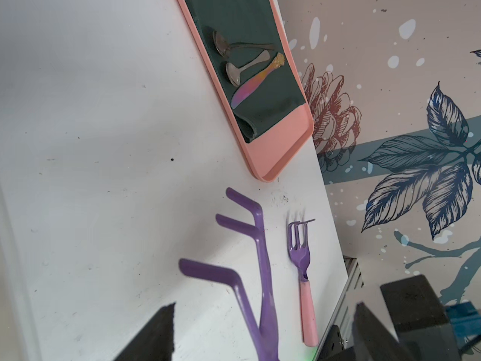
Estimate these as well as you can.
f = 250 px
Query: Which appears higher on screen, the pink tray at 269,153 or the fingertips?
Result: the pink tray at 269,153
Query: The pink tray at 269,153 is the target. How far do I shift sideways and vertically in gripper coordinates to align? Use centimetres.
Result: 1.0 centimetres right, then 9.1 centimetres down
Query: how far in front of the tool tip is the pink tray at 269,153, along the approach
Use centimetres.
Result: ~35.9 centimetres
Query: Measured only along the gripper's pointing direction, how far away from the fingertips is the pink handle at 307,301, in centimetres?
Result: ~25.1 centimetres
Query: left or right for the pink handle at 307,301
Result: right
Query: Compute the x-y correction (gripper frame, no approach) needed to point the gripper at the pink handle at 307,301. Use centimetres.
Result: 7.9 centimetres right, then 32.0 centimetres down
